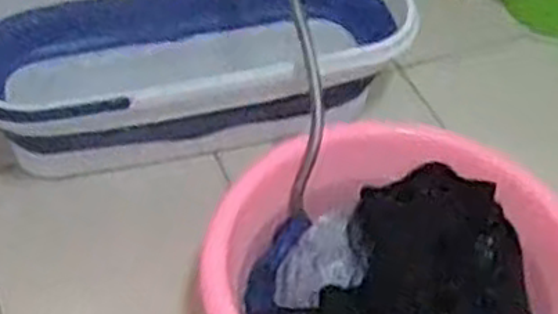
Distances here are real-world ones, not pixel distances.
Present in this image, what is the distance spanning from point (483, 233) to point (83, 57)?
540 millimetres

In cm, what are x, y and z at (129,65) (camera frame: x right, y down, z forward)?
(-19.4, -11.9, 118.9)

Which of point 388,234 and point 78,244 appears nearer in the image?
point 388,234

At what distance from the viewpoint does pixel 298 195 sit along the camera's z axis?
100.0 cm

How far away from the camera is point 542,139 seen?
1.363 meters

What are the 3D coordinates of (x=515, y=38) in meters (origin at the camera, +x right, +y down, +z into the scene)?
(0.362, -0.182, 1.419)

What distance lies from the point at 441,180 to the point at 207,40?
39.5 centimetres

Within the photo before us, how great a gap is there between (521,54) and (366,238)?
573 mm

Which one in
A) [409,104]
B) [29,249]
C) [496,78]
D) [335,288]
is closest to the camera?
[335,288]

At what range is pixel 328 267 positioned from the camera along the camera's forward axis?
95.3cm

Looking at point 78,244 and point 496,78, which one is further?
point 496,78

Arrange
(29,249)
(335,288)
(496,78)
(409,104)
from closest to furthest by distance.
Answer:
1. (335,288)
2. (29,249)
3. (409,104)
4. (496,78)

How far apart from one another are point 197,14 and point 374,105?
26.6 centimetres

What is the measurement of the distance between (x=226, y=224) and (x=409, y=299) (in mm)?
200

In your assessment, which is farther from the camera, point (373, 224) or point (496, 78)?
point (496, 78)

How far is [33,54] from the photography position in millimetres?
1126

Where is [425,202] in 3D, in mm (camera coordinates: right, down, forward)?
(156, 49, 985)

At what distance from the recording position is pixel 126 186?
3.723ft

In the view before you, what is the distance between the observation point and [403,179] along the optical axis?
3.291 ft

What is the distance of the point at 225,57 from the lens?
1.230 meters

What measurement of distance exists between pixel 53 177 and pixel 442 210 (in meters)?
0.476

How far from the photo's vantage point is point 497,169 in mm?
1006

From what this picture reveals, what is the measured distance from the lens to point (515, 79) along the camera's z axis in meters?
1.405
